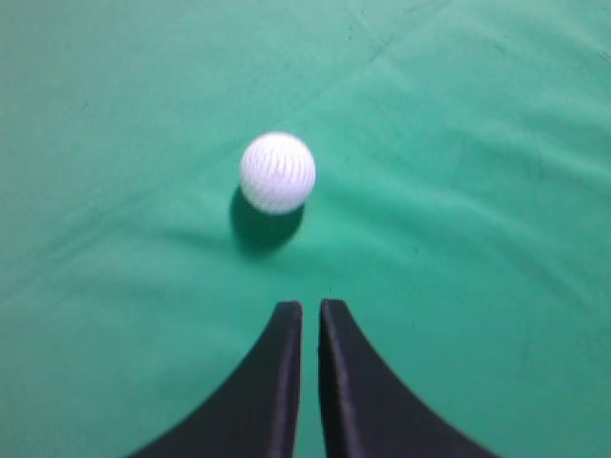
measured fingertip distance to the ball = 123 millimeters
